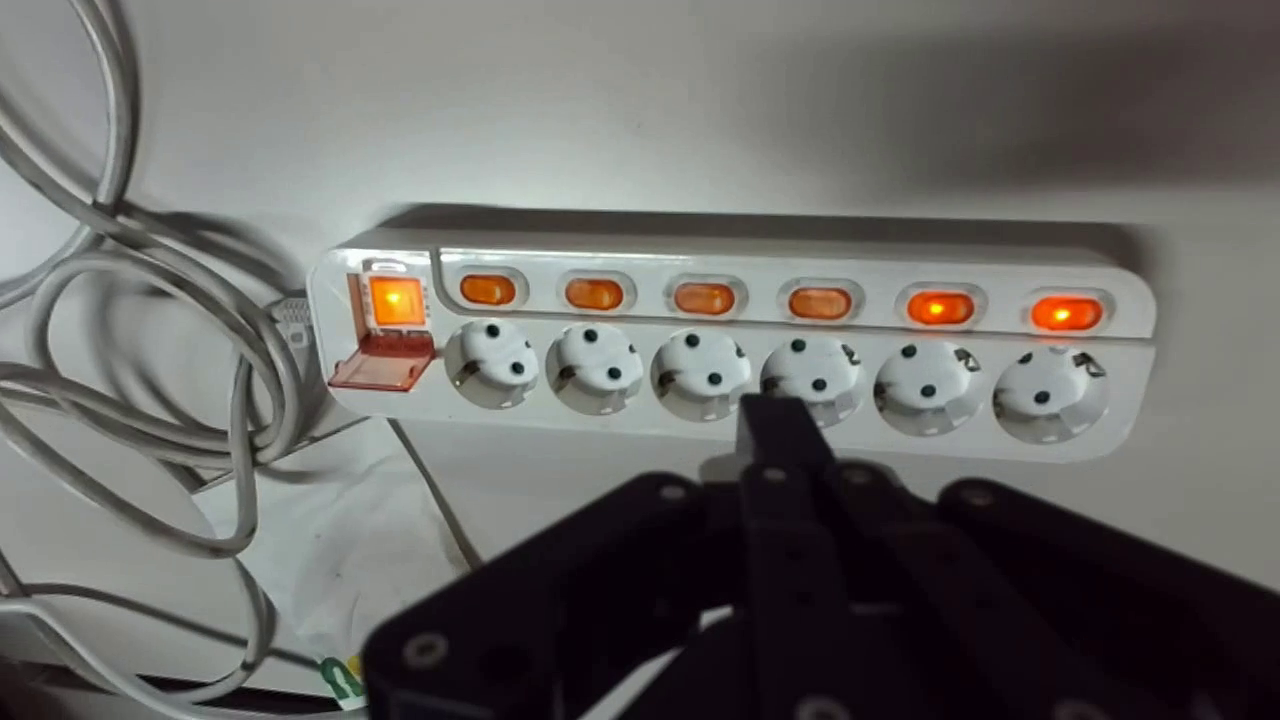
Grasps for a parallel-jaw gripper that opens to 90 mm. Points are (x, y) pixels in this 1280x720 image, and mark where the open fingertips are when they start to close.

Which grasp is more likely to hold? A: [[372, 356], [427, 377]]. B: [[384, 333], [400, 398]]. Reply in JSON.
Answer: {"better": "B", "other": "finger_hits_object"}

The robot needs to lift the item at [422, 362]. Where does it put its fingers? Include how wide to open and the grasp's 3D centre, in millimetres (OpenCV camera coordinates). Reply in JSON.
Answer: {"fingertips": [[388, 335], [396, 397]], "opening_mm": 26, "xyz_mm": [-101, 1, 295]}

